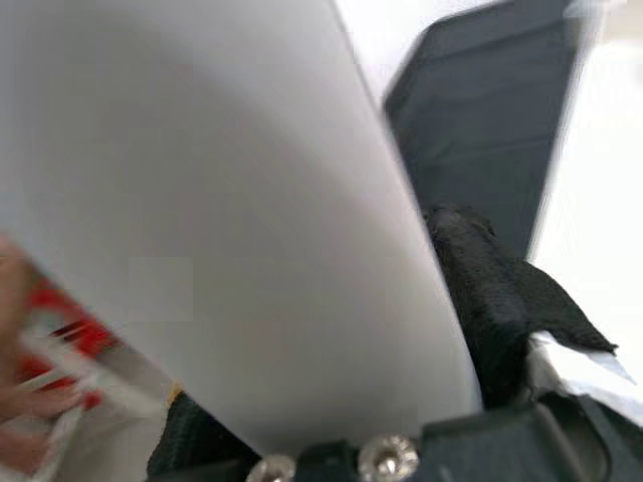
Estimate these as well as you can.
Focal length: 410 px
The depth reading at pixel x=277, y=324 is sixty-six millimetres.
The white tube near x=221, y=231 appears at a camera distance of fifty-eight millimetres.
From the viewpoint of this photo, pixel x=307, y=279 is sixty-three millimetres away.
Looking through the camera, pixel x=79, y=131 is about fifty-one millimetres away.
